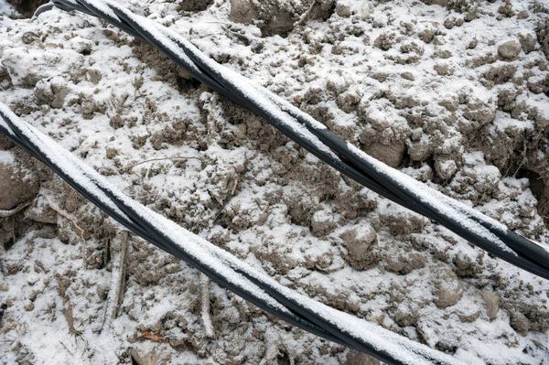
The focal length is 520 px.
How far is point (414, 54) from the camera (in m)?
1.122
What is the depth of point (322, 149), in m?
0.999
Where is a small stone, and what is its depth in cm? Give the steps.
Pixel: (360, 244)
Edges: (359, 269), (360, 223)
Span in the image = √((360 − 359)² + (269 − 223)²) = 46 px
Physical span ≈ 9.0 cm
Distance from the camera = focal length × physical span ÷ span in the image = 520 × 9.0 ÷ 46 = 101.7 cm
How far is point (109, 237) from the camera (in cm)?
108.3
